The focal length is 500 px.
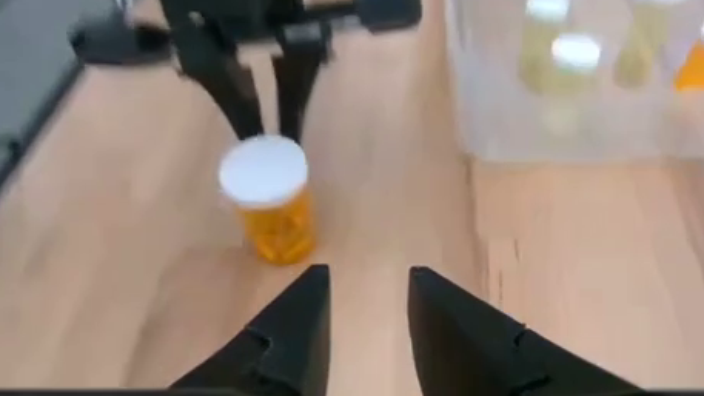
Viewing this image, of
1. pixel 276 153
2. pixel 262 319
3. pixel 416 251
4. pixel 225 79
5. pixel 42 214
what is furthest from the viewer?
pixel 42 214

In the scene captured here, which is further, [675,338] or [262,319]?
[675,338]

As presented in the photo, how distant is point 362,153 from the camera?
34.3 centimetres

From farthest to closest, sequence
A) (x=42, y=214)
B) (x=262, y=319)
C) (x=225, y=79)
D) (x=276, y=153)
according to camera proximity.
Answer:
(x=42, y=214) → (x=225, y=79) → (x=276, y=153) → (x=262, y=319)

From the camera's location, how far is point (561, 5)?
1.034 ft

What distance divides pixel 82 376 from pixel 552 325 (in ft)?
0.801

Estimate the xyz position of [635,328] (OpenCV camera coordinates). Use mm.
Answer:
(140, 65, 251)

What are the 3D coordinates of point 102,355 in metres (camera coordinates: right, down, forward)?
(-0.135, 0.085, 0.261)

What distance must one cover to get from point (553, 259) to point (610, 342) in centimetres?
5.1

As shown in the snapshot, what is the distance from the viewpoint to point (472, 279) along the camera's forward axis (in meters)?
0.275

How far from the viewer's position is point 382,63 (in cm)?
40.6

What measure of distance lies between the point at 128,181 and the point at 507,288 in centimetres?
25.9

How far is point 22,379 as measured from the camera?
0.835 ft

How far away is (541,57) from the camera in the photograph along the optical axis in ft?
1.034

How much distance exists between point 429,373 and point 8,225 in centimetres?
34.1

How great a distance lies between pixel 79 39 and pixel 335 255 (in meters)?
0.182

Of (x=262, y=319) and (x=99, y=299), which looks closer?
(x=262, y=319)

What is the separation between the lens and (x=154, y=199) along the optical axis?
33.1cm

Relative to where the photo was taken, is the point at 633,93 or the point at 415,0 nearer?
the point at 415,0

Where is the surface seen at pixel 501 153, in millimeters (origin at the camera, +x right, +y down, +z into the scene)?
(94, -28, 319)

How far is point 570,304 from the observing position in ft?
0.860

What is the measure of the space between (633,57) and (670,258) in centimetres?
15.0

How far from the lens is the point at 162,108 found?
0.394 meters
